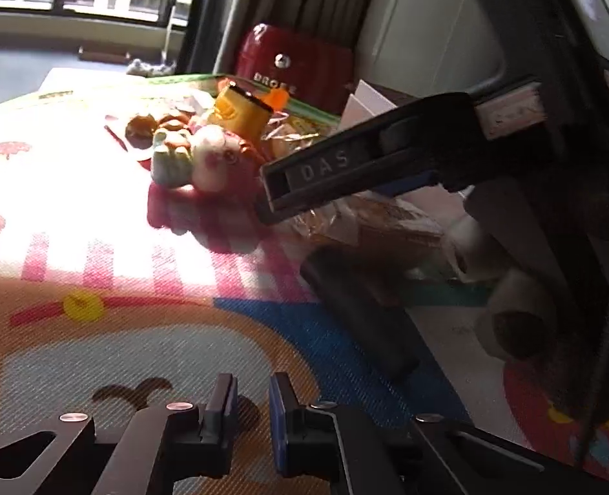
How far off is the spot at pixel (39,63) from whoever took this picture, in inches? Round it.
80 in
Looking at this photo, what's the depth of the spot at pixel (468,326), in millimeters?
268 mm
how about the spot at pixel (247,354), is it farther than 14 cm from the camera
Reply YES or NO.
YES
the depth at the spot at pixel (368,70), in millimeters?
1060 mm
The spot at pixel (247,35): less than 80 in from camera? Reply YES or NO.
YES
